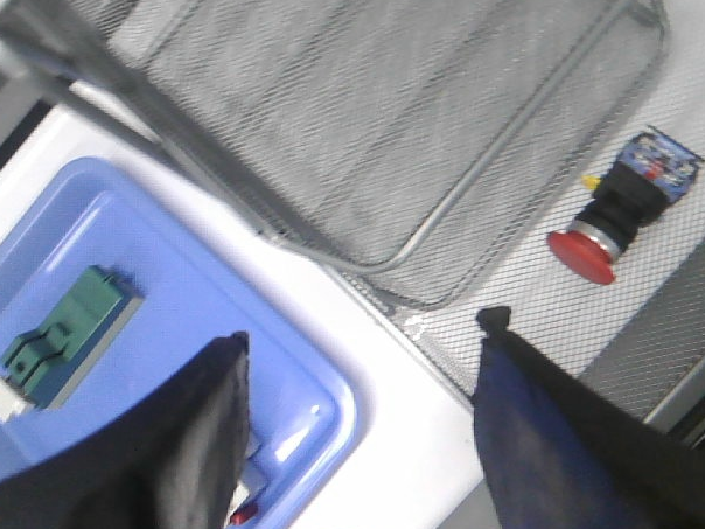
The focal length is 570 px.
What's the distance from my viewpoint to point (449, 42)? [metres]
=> 0.403 metres.
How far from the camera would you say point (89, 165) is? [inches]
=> 18.7 inches.
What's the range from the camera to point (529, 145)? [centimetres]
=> 40.2 centimetres.
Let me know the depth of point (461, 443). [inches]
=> 16.0 inches.
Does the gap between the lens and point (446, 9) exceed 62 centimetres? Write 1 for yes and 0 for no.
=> 0
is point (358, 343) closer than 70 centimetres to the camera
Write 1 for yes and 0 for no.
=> 1
